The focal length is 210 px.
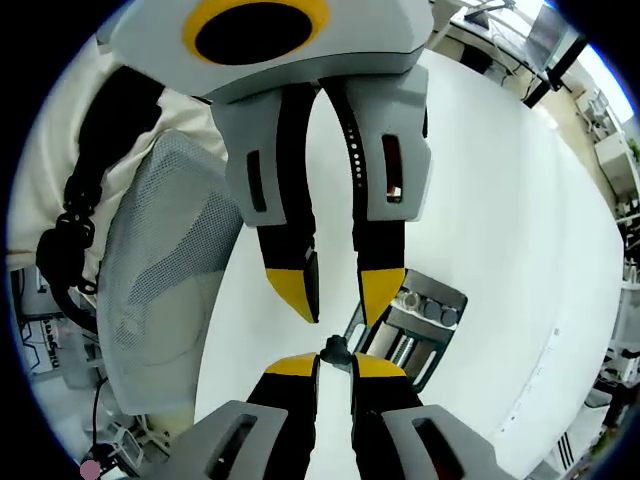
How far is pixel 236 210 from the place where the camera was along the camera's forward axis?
28.4 cm

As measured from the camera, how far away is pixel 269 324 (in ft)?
0.865

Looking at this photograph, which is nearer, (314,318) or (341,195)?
(314,318)

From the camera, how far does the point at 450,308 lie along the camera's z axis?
0.611ft

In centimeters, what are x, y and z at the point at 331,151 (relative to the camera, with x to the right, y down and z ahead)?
(0.1, -14.3, 27.0)

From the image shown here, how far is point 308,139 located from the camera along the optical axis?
275 millimetres

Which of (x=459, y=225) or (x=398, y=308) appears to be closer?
(x=398, y=308)

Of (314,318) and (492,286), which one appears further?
(492,286)

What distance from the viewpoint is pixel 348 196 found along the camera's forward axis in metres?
0.264

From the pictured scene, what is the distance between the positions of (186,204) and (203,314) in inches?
7.64

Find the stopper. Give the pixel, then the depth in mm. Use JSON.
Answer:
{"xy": [333, 352], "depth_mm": 115}

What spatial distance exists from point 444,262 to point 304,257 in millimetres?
221

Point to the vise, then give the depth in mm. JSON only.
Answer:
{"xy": [425, 335], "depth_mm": 204}

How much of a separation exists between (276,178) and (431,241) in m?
0.232

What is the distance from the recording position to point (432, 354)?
0.788 ft

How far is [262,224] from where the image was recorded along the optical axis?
3.45 inches

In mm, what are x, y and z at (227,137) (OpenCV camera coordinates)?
(-42, -47, 68)

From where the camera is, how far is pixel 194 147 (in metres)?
0.182

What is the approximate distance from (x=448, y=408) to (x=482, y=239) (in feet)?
0.879
